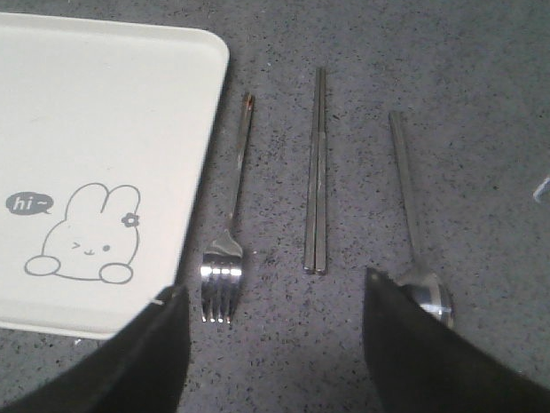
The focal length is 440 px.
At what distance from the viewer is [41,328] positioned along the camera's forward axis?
0.25 m

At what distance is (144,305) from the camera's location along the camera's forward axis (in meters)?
0.26

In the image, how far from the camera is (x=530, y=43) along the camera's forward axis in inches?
15.42

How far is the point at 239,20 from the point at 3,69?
206 millimetres

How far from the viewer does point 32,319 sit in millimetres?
255

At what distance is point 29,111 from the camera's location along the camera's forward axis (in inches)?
13.37

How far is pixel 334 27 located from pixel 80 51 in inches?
8.94

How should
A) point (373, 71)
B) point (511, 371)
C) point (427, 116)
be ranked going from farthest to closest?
1. point (373, 71)
2. point (427, 116)
3. point (511, 371)

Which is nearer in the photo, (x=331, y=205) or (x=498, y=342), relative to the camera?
(x=498, y=342)

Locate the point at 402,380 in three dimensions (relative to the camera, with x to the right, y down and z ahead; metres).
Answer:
(0.025, 0.035, 0.089)

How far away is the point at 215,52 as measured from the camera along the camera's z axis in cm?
37.4

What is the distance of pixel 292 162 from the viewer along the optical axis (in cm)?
31.8

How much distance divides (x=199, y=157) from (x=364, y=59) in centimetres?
17.2

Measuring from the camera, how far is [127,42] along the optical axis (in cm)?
38.4

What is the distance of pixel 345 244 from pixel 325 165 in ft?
0.20

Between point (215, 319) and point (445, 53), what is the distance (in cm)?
29.9

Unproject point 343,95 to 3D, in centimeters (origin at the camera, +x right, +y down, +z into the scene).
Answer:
(5.6, -9.0, 35.5)

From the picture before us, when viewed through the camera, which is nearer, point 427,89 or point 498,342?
point 498,342

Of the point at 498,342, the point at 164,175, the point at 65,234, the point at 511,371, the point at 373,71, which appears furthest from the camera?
the point at 373,71

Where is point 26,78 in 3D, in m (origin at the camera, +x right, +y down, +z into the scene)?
(-0.205, -0.105, 0.358)

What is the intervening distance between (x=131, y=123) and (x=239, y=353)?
7.57 inches

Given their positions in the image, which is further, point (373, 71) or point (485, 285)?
point (373, 71)

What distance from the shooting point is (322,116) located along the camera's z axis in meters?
0.34
